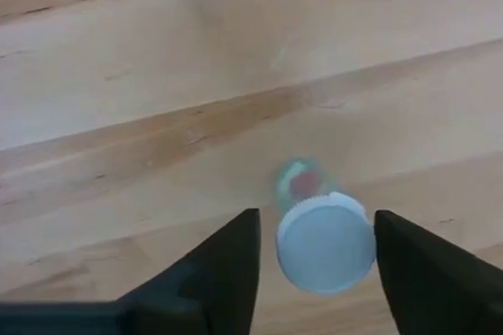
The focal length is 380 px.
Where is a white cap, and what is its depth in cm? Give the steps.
Position in the image: (325, 242)
Edge pixels: (313, 197), (337, 293)
Apparent span = √((337 − 313)² + (293 − 197)²) = 99 px
Actual span ≈ 2.7 cm
Depth = focal length × actual span / apparent span = 380 × 2.7 / 99 = 10.4 cm
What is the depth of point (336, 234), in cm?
9.6
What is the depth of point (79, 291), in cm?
16.0
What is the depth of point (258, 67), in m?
0.146
